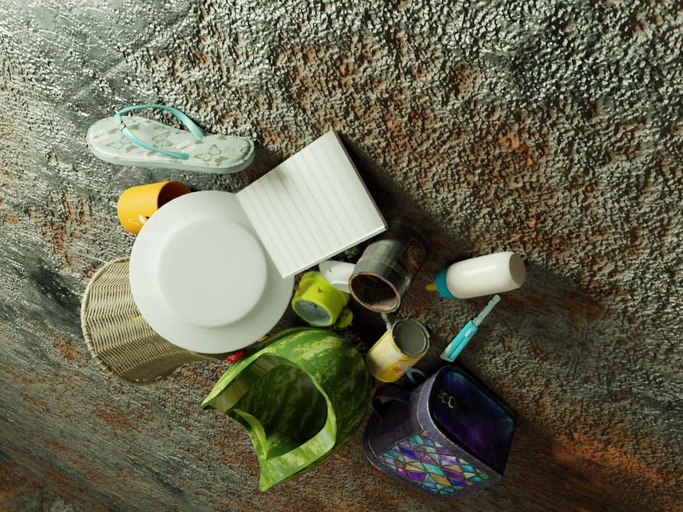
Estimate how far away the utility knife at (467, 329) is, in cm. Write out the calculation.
Edges: (497, 294), (445, 361)
Real size across the line of sight ≈ 12.4 cm
Size in the image = √((497 − 445)² + (361 − 294)²) = 85 px
Focal length ≈ 700 px
Distance from the camera = focal length × real size / size in the image = 700 × 12.4 / 85 = 102.1 cm
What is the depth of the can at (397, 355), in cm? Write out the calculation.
Edges: (372, 375), (423, 324)
Real size across the line of sight ≈ 11.4 cm
Size in the image = √((423 − 372)² + (375 − 324)²) = 72 px
Distance from the camera = focal length × real size / size in the image = 700 × 11.4 / 72 = 110.8 cm
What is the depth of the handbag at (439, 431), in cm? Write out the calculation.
Edges: (364, 430), (515, 430)
Real size across the line of sight ≈ 24.5 cm
Size in the image = 515 − 364 = 151 px
Distance from the camera = focal length × real size / size in the image = 700 × 24.5 / 151 = 113.6 cm
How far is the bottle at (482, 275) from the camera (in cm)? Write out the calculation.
Edges: (426, 287), (525, 267)
Real size across the line of sight ≈ 13.4 cm
Size in the image = √((525 − 426)² + (287 − 267)²) = 101 px
Distance from the camera = focal length × real size / size in the image = 700 × 13.4 / 101 = 92.9 cm
